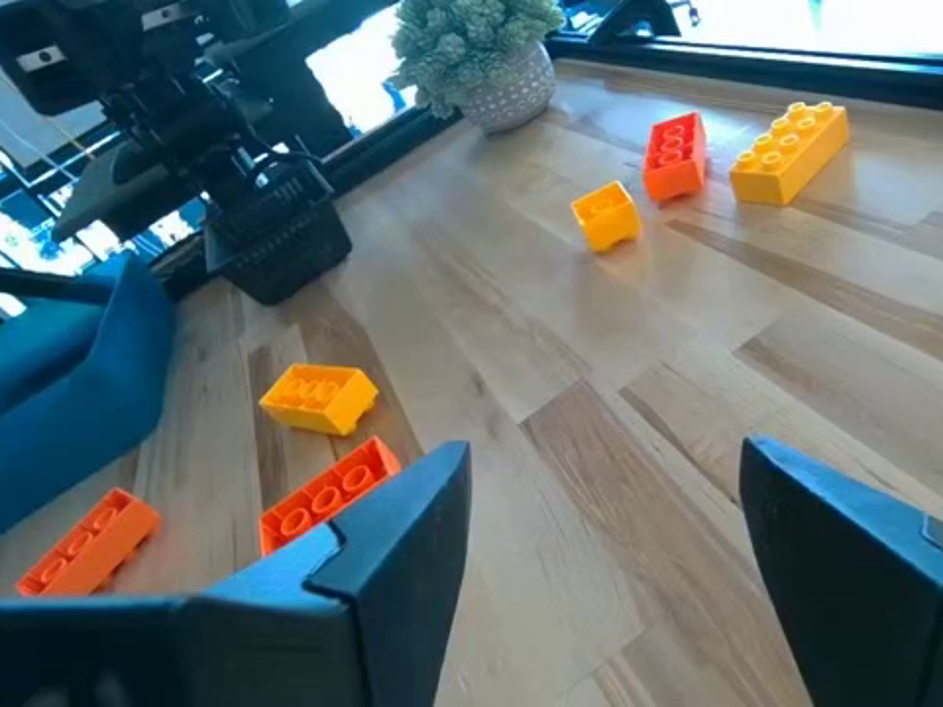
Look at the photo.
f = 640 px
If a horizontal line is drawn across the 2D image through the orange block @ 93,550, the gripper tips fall above it.
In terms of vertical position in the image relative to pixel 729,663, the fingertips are further up.
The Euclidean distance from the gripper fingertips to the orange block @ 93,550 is 349 millimetres.
